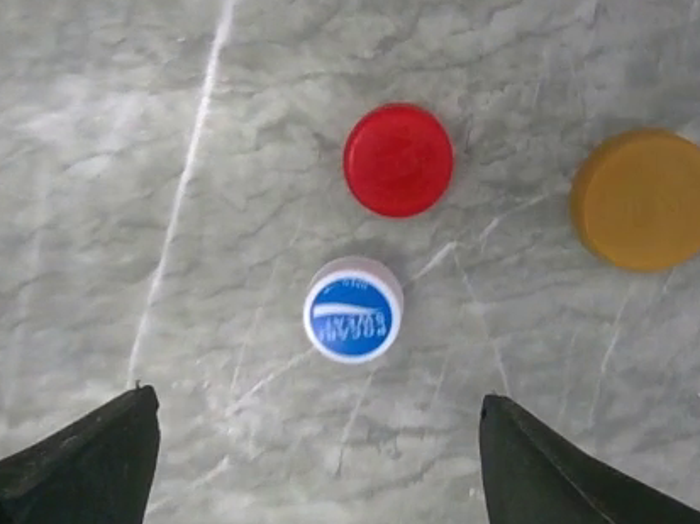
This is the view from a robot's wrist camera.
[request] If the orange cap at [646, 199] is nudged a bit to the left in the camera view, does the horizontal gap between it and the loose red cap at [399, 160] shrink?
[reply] yes
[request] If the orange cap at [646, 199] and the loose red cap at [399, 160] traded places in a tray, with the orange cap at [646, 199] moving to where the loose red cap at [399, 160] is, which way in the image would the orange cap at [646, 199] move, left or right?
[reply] left
